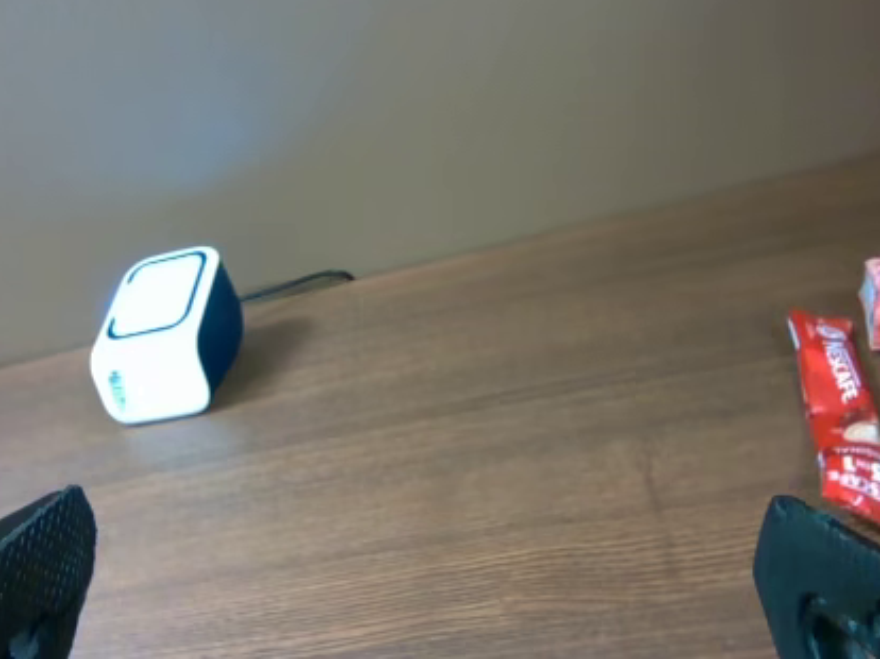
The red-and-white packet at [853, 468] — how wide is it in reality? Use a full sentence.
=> To fit around the red-and-white packet at [853, 468], the fingers should spread 3.0 cm.
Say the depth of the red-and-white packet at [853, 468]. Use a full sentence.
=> The depth of the red-and-white packet at [853, 468] is 29.6 cm.
